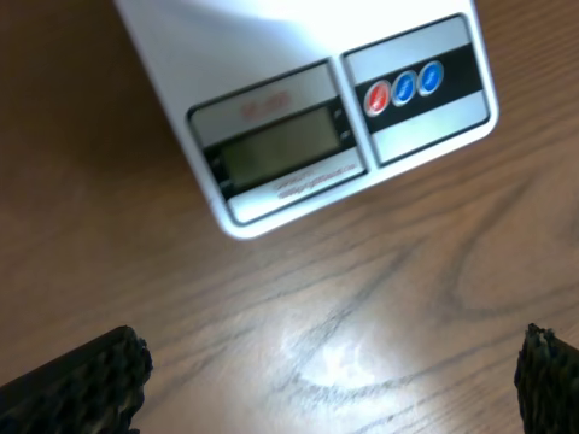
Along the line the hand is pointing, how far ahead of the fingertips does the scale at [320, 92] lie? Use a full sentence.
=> Only counting the approach direction, the scale at [320, 92] is forward of the fingertip plane by 11.3 centimeters.
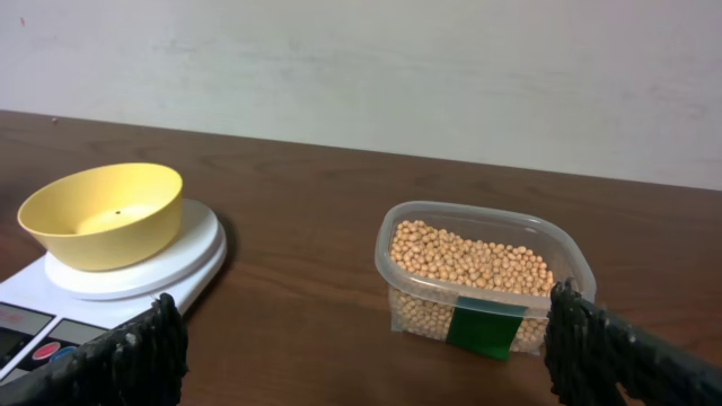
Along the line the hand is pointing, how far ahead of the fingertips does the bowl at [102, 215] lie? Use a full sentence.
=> Only counting the approach direction, the bowl at [102, 215] is forward of the fingertip plane by 22.5 centimeters.
